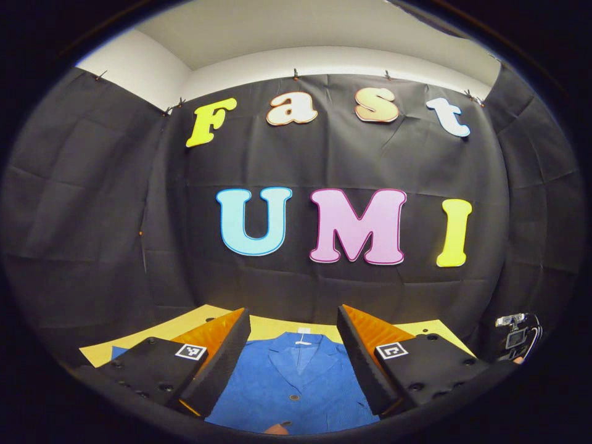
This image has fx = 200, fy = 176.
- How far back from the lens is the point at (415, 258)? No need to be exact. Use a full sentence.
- Measured from the camera, the point at (415, 258) is 65 cm away.
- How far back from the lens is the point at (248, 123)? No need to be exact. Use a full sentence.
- Measured from the camera, the point at (248, 123) is 83 cm away.
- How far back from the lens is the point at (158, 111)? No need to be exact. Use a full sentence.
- Measured from the camera, the point at (158, 111) is 92 cm away.
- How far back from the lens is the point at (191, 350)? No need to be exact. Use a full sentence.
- Measured from the camera, the point at (191, 350) is 6 cm away.
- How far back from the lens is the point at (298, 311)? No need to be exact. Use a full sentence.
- Measured from the camera, the point at (298, 311) is 77 cm away.
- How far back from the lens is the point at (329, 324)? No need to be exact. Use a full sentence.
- Measured from the camera, the point at (329, 324) is 74 cm away.
